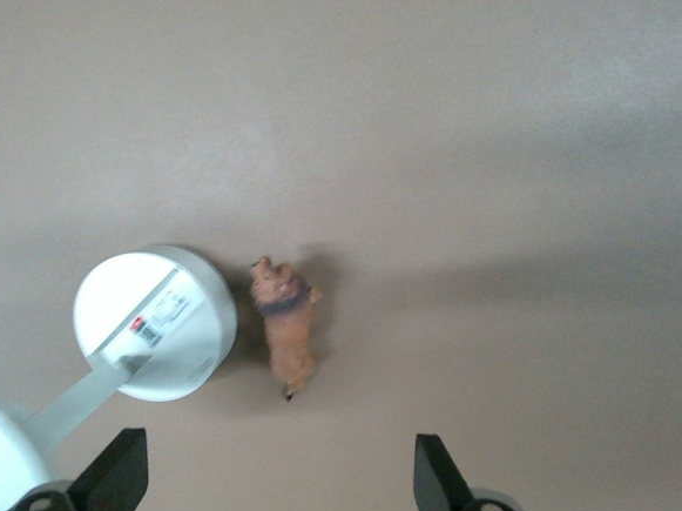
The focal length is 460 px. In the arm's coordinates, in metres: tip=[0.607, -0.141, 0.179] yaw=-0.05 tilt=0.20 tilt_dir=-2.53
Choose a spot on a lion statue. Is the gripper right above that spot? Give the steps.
Lion statue: pixel (287, 324)
Going straight down, the gripper lands at: (335, 316)
Error right in the image ≈ -0.025 m
Error up in the image ≈ 0.011 m
Image right, in the arm's axes = (cos(yaw), sin(yaw)) = (cos(-0.05), sin(-0.05)) = (0.999, -0.050)
Image up, in the arm's axes = (-sin(yaw), cos(yaw)) = (0.050, 0.999)
Move = error right × image right + error up × image up = -0.025 × (0.999, -0.050) + 0.011 × (0.050, 0.999) = (-0.024, 0.012) m
Target = tip + move = (0.607, -0.141) + (-0.024, 0.012) = (0.583, -0.129) m
Distance to move = √((-0.024)² + 0.012²) = 0.027 m
Lined up (within 0.02 m)? 0.027 ≥ 0.02, so no
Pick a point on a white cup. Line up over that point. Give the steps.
White cup: pixel (153, 324)
Going straight down, the gripper lands at: (335, 316)
Error right in the image ≈ -0.138 m
Error up in the image ≈ -0.004 m
Image right, in the arm's axes = (cos(yaw), sin(yaw)) = (cos(-0.05), sin(-0.05)) = (0.999, -0.050)
Image up, in the arm's axes = (-sin(yaw), cos(yaw)) = (0.050, 0.999)
Move = error right × image right + error up × image up = -0.138 × (0.999, -0.050) + (-0.004) × (0.050, 0.999) = (-0.138, 0.003) m
Target = tip + move = (0.607, -0.141) + (-0.138, 0.003) = (0.469, -0.138) m
Distance to move = √((-0.138)² + 0.003²) = 0.138 m
Lined up before the move (within 0.02 m)? 0.138 ≥ 0.02, so no
